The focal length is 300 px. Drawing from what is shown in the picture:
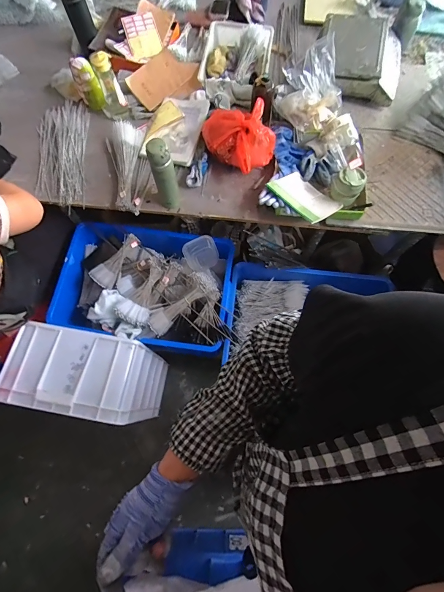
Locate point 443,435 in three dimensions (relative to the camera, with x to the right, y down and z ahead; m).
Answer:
(0.114, 0.072, 0.155)

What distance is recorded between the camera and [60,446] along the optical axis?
1282mm

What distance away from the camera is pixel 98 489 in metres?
1.241

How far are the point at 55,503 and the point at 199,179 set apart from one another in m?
1.396

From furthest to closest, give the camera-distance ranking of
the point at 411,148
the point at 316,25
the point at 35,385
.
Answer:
the point at 316,25 > the point at 411,148 > the point at 35,385

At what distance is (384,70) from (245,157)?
62.3cm

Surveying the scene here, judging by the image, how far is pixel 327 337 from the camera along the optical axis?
10.39 inches

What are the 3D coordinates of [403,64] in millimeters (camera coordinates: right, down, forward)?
(629, -802, 1045)

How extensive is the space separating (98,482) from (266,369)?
4.021ft

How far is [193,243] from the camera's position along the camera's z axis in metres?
1.051

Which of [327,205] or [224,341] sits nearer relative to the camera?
[327,205]

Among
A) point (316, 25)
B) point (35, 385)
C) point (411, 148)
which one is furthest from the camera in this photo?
point (316, 25)

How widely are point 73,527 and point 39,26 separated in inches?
76.98

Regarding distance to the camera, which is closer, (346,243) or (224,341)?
(224,341)

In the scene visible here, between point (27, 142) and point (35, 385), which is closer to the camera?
point (35, 385)

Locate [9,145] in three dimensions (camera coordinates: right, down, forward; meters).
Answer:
(-0.714, -0.506, 1.010)

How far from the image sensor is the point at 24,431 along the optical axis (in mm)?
1284

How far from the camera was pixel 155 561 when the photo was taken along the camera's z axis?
361 mm

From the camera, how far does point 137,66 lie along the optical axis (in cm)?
101.4

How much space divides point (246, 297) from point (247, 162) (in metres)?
0.485

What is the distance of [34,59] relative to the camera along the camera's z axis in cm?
109.4

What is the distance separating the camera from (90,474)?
4.132 ft

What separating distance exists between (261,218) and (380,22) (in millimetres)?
720
